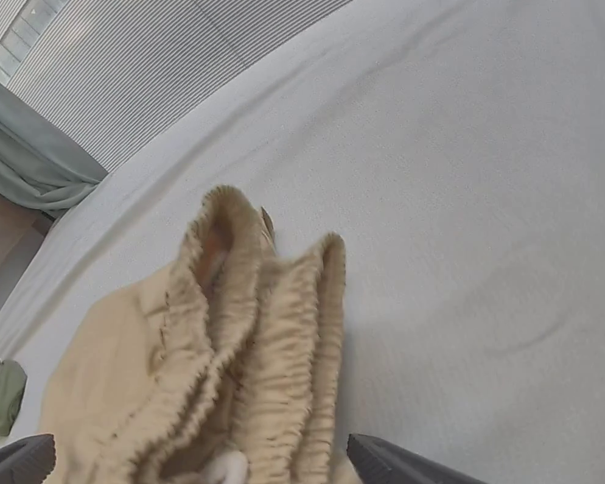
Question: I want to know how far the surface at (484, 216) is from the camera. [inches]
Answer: 6.1 in.

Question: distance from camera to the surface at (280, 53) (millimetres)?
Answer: 744 mm.

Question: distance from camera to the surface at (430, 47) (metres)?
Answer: 0.318 m.

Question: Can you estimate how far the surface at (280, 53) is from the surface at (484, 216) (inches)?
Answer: 29.6 in.

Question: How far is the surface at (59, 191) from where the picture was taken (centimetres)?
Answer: 92.5 cm.

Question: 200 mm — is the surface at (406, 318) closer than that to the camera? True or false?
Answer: True.

